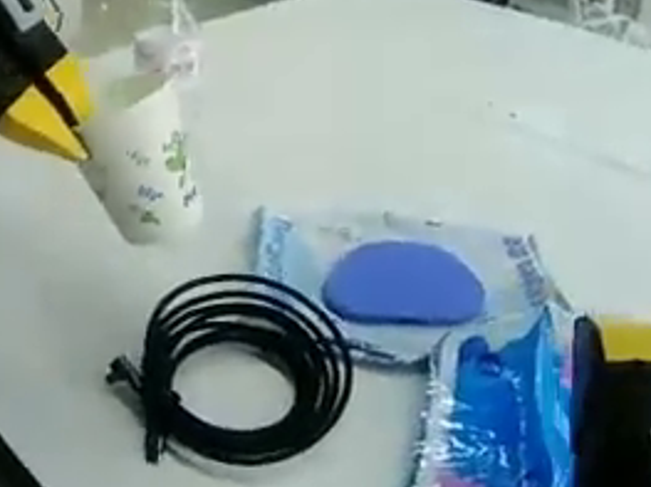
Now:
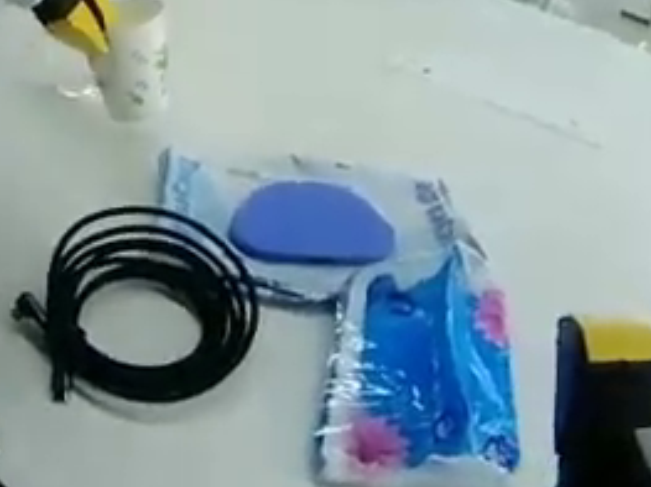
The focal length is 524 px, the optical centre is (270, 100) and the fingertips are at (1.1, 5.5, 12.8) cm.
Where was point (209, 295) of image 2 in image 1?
[303, 357]
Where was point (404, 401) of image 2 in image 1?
[491, 461]
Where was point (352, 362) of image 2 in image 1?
[442, 422]
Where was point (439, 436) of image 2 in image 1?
out of view
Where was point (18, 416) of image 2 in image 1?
[109, 475]
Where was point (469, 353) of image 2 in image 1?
[555, 411]
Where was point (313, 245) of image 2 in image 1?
[405, 306]
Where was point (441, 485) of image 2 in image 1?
out of view
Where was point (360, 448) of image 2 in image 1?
out of view
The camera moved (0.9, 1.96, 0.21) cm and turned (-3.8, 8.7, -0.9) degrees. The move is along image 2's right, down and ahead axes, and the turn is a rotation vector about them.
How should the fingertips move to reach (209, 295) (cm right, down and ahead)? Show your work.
Match in image 1: (303, 357)
Lens distortion: too large to triangulate
Depth by eye: about 28.4 cm
Right of the camera: about -3.5 cm
Down from the camera: about 11.2 cm
Offset = (right, down, depth) - fingertips = (-3.5, 11.2, 28.4) - (1.1, 5.5, 12.8) = (-4.6, 5.7, 15.6) cm
Between the fingers? no
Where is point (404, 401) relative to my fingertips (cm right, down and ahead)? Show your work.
Match in image 1: (491, 461)
Lens distortion: too large to triangulate
Depth by eye: about 22.3 cm
Right of the camera: about 6.7 cm
Down from the camera: about 15.0 cm
Offset = (right, down, depth) - fingertips = (6.7, 15.0, 22.3) - (1.1, 5.5, 12.8) = (5.6, 9.5, 9.5) cm
Between the fingers? no
